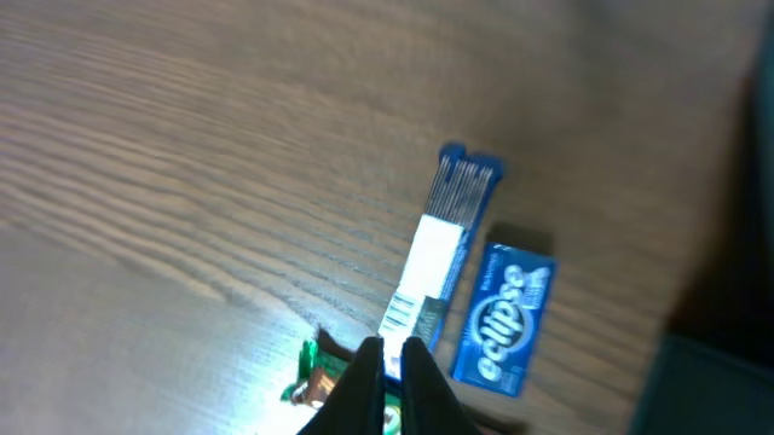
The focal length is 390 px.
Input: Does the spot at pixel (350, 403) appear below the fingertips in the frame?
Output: Yes
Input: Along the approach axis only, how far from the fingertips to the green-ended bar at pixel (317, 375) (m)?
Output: 0.09 metres
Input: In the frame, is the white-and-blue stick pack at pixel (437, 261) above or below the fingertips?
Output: Above
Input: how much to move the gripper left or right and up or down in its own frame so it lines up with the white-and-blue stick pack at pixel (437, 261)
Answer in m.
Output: Right by 0.03 metres / down by 0.04 metres
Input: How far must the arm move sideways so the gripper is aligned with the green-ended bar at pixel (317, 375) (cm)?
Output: Left by 4 centimetres
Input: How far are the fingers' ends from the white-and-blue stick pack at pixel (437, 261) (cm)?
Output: 12 centimetres
